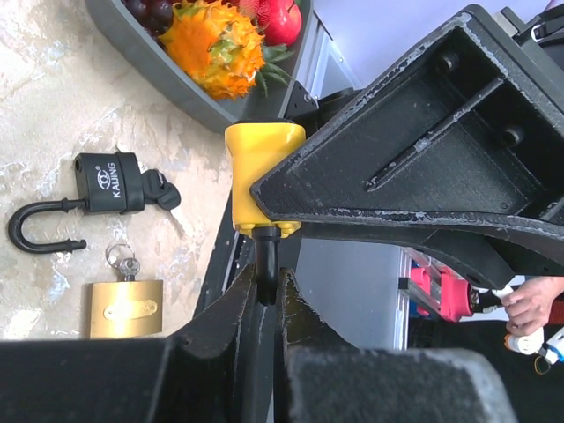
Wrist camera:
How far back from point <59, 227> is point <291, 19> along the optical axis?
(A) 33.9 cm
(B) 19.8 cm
B
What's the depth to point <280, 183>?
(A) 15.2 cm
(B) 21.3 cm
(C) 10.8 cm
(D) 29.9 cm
C
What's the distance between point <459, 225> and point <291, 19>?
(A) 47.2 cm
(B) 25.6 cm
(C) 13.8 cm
A
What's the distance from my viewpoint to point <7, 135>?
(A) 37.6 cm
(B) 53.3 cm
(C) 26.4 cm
C
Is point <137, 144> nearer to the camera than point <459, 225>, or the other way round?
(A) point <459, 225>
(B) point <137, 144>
A
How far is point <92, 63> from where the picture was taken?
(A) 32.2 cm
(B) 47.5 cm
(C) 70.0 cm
A
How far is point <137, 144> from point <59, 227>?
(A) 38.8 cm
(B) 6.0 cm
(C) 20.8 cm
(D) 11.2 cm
D
